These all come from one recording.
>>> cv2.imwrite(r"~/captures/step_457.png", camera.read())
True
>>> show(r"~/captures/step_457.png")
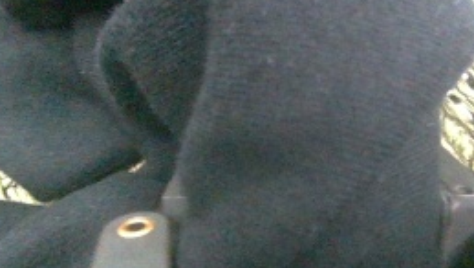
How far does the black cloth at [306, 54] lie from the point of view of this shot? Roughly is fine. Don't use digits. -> Fifty-seven millimetres
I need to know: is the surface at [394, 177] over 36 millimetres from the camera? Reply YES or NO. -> YES
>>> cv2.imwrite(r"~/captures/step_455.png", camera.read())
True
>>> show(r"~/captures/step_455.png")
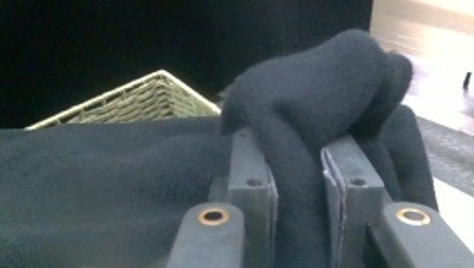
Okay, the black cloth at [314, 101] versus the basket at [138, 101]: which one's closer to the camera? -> The black cloth
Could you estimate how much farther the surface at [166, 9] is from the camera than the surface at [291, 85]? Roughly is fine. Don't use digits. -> One thousand one hundred eighteen millimetres
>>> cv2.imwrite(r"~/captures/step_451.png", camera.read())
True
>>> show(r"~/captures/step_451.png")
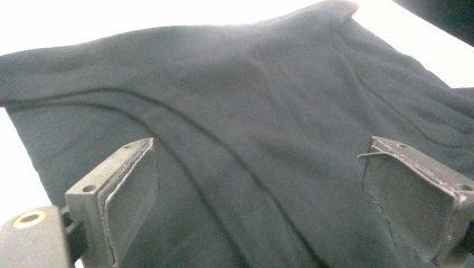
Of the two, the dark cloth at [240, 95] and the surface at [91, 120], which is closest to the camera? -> The surface at [91, 120]
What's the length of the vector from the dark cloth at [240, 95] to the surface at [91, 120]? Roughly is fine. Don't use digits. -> One hundred seven millimetres
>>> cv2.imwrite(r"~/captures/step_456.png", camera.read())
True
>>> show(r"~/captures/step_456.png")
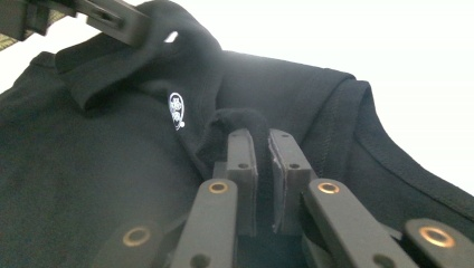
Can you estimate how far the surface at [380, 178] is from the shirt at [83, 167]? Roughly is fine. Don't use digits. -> One hundred seventy-three millimetres
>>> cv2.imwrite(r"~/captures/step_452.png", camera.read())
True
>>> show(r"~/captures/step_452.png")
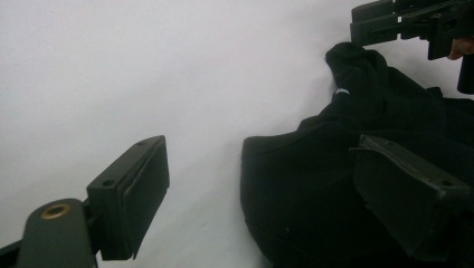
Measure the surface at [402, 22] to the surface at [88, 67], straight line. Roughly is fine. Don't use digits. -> Two hundred eighty millimetres
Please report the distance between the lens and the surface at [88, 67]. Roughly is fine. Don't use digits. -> One hundred ninety-nine millimetres
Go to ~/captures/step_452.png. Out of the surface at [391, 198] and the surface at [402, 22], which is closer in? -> The surface at [391, 198]
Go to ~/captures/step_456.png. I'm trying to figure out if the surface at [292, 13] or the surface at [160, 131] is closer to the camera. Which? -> The surface at [160, 131]
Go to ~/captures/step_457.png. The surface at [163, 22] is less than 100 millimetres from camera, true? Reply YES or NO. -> YES
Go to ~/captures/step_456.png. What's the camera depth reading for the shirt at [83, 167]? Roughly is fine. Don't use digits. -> One hundred fifty-seven millimetres
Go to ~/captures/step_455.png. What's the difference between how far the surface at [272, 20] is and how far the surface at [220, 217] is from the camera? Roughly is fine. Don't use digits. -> One thousand three hundred sixty-five millimetres
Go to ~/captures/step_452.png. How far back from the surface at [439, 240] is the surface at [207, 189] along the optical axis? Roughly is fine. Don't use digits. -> Ninety-eight millimetres
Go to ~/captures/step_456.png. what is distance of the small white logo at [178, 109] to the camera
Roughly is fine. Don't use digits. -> One hundred sixty-six millimetres
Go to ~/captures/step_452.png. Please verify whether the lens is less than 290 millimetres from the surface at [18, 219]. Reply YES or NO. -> YES
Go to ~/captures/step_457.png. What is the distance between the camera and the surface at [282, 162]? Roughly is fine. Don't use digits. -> Sixty-two millimetres
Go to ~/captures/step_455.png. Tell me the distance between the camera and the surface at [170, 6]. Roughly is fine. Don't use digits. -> One thousand two hundred eighteen millimetres
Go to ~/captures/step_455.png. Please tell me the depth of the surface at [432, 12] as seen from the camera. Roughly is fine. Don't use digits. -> One thousand three hundred twenty-six millimetres
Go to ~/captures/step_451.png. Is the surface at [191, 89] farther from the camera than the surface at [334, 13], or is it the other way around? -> The surface at [334, 13]
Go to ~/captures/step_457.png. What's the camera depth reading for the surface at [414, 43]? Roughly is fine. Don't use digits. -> Fifty-six millimetres
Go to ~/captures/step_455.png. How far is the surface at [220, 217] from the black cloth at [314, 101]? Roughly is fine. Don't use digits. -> Thirty-eight millimetres
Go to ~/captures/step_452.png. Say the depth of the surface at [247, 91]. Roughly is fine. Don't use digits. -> Two hundred nineteen millimetres
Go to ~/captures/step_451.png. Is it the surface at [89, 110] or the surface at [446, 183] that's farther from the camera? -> The surface at [89, 110]
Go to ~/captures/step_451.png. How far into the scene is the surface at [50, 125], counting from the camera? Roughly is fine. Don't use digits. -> One hundred forty-nine millimetres
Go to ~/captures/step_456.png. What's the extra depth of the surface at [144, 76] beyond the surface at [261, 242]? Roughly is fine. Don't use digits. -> Ninety-four millimetres
